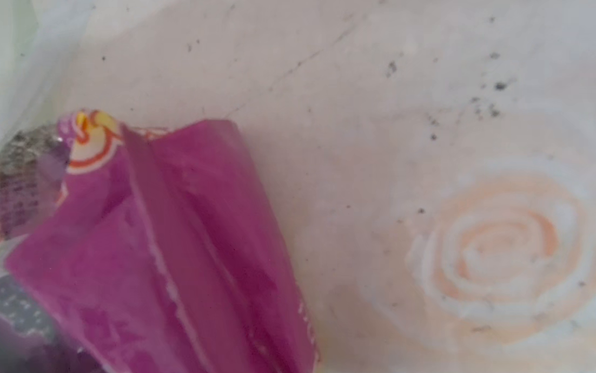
Operator: Depth to the surface at column 522, row 75, please.
Robot: 8.5 cm
Operator: what depth is the surface at column 549, row 195 at
Robot: 8.6 cm
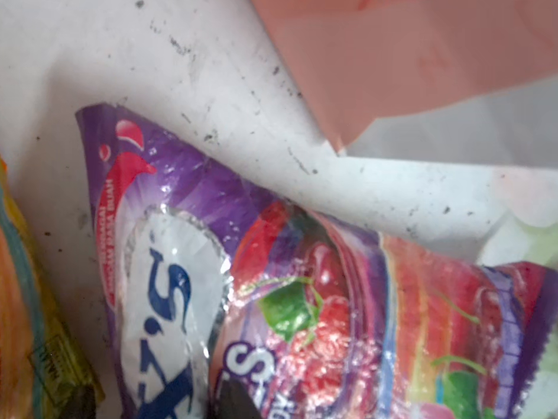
Operator: Depth to the surface at column 489, row 175, please.
Robot: 16.5 cm
Operator: what depth is the surface at column 80, row 79 at
Robot: 9.5 cm
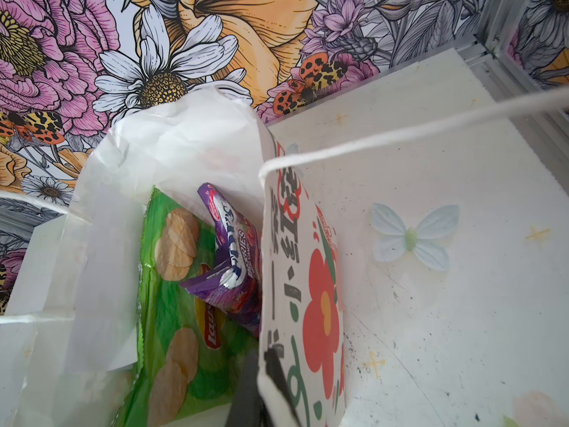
Operator: Depth to the surface at column 434, row 384, please.
Robot: 26.6 cm
Operator: what depth is the surface at column 174, row 315 at
Robot: 20.9 cm
